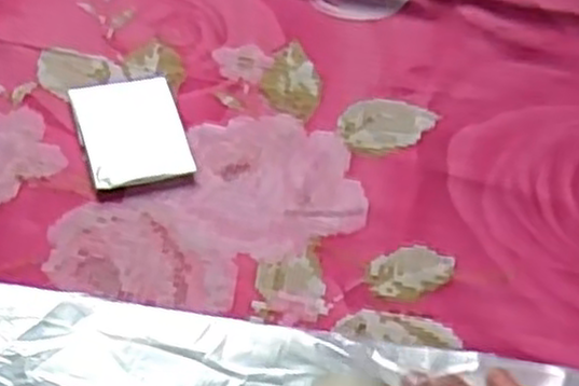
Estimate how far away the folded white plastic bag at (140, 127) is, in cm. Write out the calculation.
Edges: (81, 145), (183, 124)
Physical span ≈ 6.6 cm
Apparent span = √((183 − 81)² + (145 − 124)²) = 104 px
Focal length ≈ 810 px
Depth = focal length × physical span / apparent span = 810 × 6.6 / 104 = 51.4 cm
